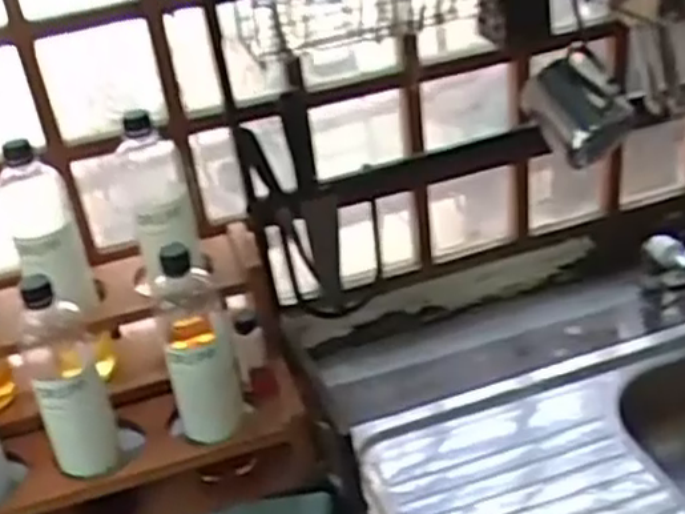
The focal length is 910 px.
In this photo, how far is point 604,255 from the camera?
1.246 meters

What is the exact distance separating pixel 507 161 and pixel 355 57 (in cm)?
25.0

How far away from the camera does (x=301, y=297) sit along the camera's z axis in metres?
1.144

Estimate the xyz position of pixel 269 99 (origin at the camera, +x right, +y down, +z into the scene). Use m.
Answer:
(-0.084, -0.182, 1.044)

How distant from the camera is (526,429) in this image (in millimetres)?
1051

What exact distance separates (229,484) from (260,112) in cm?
42.1

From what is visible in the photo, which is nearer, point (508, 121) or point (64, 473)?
point (64, 473)

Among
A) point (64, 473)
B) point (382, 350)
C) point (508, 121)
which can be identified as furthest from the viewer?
point (508, 121)

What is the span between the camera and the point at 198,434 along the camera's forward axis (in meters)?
0.936

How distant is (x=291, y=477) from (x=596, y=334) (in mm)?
428

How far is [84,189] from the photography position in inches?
41.70

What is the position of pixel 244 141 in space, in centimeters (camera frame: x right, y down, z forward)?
(-10.9, -12.8, 100.4)

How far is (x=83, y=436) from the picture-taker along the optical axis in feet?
2.957

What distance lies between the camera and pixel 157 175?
982mm

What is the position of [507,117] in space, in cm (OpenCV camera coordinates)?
(23.0, -19.4, 127.2)

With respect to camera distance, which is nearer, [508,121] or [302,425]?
[302,425]

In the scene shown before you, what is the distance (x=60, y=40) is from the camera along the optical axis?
3.211 ft

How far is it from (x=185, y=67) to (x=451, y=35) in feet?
1.003

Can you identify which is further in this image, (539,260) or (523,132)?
(539,260)

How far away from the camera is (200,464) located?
0.911 meters

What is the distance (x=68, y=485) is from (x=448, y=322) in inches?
21.40

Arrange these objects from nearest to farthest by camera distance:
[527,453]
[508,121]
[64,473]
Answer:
[64,473]
[527,453]
[508,121]

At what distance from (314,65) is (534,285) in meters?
0.450
